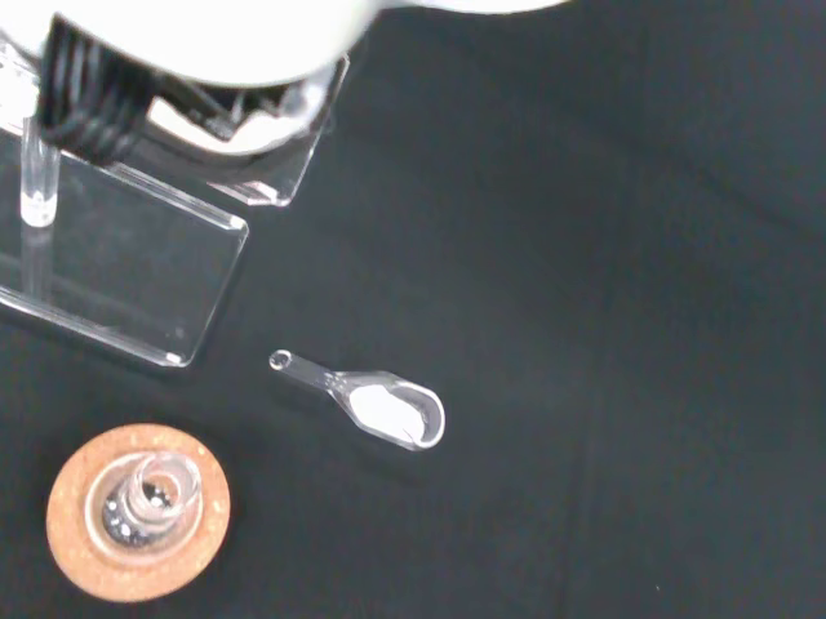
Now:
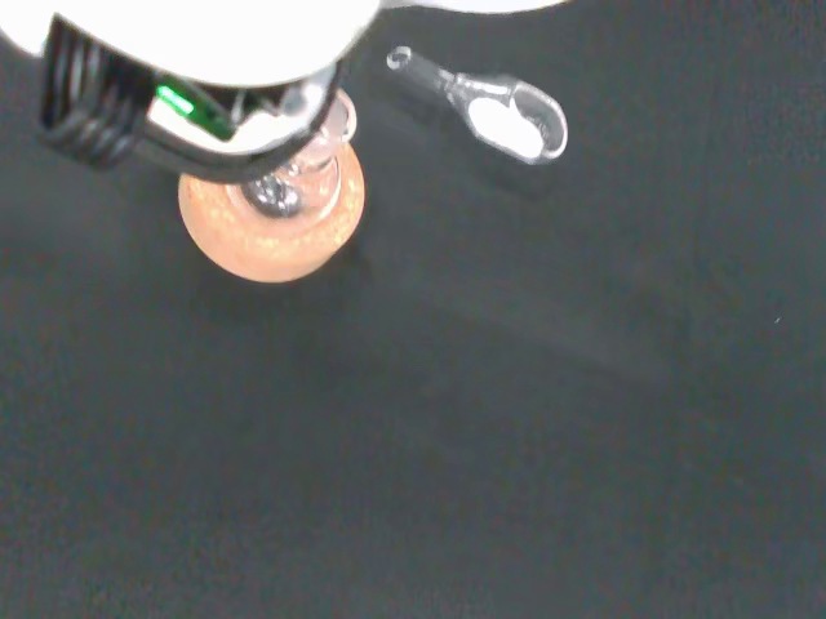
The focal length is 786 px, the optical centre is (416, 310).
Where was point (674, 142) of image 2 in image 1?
[554, 413]
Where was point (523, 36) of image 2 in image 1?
[408, 321]
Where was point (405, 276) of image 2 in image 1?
[275, 580]
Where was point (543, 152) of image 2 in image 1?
[424, 437]
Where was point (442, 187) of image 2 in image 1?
[319, 481]
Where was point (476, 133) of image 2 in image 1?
[358, 422]
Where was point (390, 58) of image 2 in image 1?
[272, 360]
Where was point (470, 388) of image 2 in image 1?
out of view
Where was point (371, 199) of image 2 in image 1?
[245, 500]
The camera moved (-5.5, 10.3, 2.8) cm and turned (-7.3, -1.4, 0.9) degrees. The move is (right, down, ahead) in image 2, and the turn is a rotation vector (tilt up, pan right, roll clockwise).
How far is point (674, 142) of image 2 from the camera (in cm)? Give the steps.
In image 1: (554, 413)
Lens distortion: small
Without the rotation = (554, 413) rotated by (7.3, 1.4, -0.9) degrees = (573, 310)
Disparity in y = 310 - 142 = 168 px
Pixels from centre = 310 - 310 = 0 px
Depth = (focal length * move down - pixels from centre * move ahead) / disparity = (786 * 10.3 - 0 * 2.8) / 168 = (8095.8 - 0) / 168 = 8095.8 / 168 = 48.2 cm
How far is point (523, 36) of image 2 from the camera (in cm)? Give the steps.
In image 1: (408, 321)
Lens distortion: small
Without the rotation = (408, 321) rotated by (7.3, 1.4, -0.9) degrees = (427, 220)
Disparity in y = 220 - 36 = 184 px
Pixels from centre = 220 - 310 = -90 px
Depth = (focal length * move down - pixels from centre * move ahead) / disparity = (786 * 10.3 - (-90) * 2.8) / 184 = (8095.8 - (-252)) / 184 = 8347.8 / 184 = 45.4 cm
